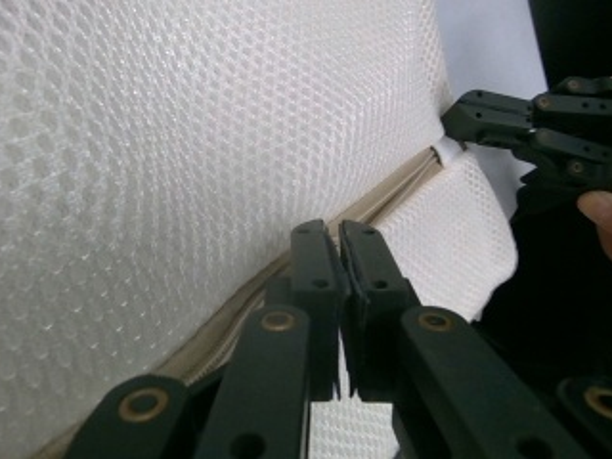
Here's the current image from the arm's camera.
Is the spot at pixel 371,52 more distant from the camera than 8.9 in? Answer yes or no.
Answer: no
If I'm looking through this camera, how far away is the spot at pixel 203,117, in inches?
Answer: about 4.8 in
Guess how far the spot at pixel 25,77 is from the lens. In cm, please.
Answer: about 8.8 cm
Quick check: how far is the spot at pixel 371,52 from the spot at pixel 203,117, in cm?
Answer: about 8.7 cm
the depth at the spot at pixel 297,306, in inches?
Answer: about 3.1 in
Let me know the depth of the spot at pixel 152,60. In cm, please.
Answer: about 11.0 cm
